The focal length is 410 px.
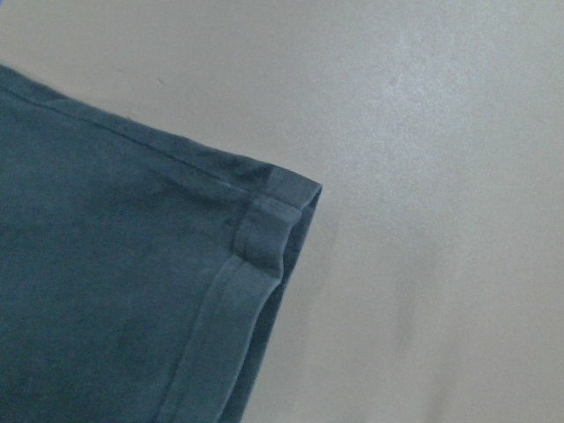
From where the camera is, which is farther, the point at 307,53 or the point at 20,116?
the point at 307,53

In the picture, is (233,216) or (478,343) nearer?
(233,216)

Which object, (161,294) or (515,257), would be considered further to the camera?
(515,257)

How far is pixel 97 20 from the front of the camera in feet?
0.579

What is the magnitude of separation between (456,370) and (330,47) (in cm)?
15.9

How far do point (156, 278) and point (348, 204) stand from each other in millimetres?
88

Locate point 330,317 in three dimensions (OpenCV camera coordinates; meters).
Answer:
(0.021, 0.047, 0.179)

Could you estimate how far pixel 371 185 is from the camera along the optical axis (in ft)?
0.613

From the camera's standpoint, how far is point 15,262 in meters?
0.155

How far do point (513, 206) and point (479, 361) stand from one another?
2.94 inches

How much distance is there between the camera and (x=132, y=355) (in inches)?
6.03

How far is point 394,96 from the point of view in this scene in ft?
0.630

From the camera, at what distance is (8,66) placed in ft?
0.557

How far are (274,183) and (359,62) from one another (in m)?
0.073

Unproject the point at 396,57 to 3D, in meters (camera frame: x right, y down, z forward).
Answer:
(0.054, -0.073, 0.194)

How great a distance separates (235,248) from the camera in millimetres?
165

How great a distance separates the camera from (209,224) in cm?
16.7

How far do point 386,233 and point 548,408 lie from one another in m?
0.113

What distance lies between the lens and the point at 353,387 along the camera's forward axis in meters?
0.178

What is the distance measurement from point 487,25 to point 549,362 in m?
0.166

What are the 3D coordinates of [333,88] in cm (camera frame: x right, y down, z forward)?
(2.3, -5.6, 18.8)
